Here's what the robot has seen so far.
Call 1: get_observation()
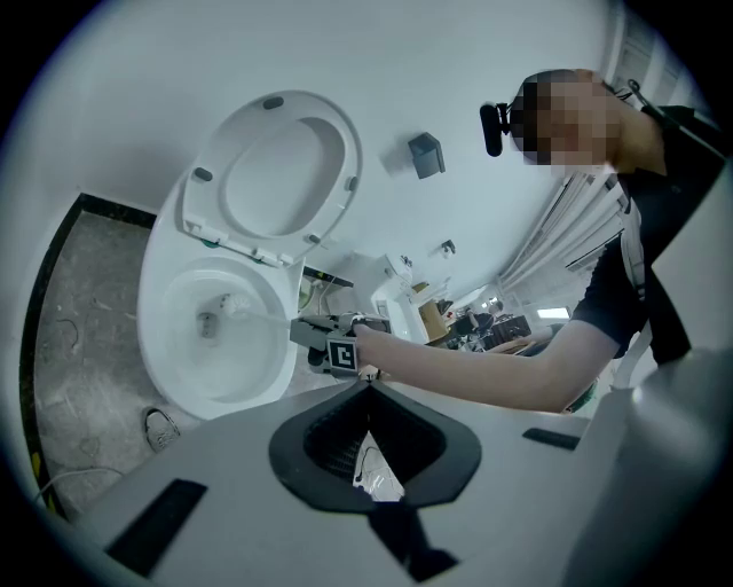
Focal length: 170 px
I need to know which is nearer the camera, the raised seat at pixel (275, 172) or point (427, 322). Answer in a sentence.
Pretty sure it's the raised seat at pixel (275, 172).

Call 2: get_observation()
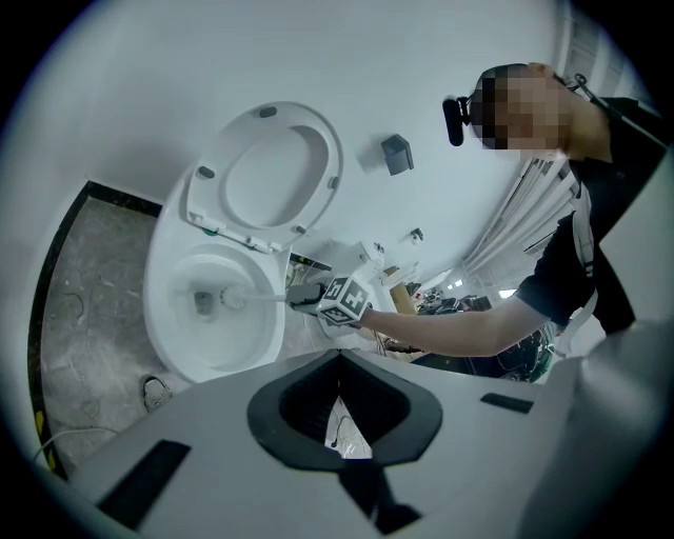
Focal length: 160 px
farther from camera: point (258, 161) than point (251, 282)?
No.

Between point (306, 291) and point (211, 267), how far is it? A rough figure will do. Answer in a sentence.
The distance is about 0.34 m.

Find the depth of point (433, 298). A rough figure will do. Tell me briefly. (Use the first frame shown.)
2.44 m.

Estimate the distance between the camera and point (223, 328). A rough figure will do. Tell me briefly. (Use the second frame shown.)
Estimated at 0.45 m.

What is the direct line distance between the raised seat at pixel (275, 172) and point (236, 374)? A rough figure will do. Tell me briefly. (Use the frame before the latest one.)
Around 0.51 m, point to point.

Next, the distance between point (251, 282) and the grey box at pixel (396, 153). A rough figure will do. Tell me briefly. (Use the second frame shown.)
About 0.85 m, straight-line.

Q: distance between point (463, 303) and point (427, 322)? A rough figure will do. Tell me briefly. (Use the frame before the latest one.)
Just about 3.30 m.

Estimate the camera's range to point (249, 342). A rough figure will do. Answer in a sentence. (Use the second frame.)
That's 0.43 m.

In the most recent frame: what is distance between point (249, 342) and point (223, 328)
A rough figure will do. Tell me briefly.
approx 0.11 m

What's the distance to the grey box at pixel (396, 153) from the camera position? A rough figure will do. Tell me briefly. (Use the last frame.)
Depth: 0.63 m.

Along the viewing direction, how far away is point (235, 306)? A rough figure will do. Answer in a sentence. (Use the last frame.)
The camera is 0.51 m from point (235, 306).

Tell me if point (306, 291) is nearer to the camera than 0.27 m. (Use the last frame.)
No.

